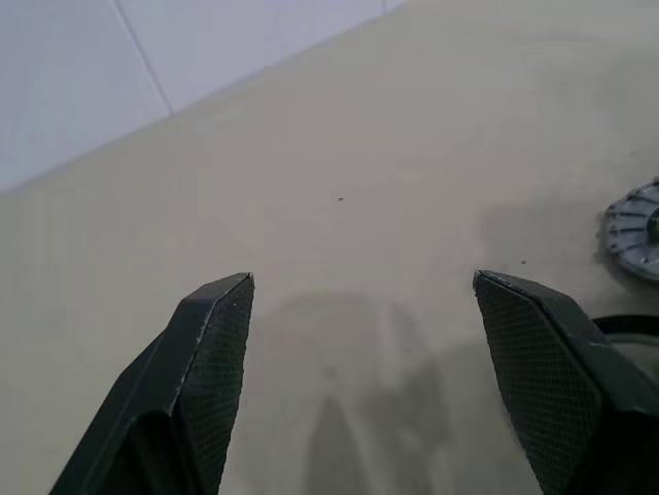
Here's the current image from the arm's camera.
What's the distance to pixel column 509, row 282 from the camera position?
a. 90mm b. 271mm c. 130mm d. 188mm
a.
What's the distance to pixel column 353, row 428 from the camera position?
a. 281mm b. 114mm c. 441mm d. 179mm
d.
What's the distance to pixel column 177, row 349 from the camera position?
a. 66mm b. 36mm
a.
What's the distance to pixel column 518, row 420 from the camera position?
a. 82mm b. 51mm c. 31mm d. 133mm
a.
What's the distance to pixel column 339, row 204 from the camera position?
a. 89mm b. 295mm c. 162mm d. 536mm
b.
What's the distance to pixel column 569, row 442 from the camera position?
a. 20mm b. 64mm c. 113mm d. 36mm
b.
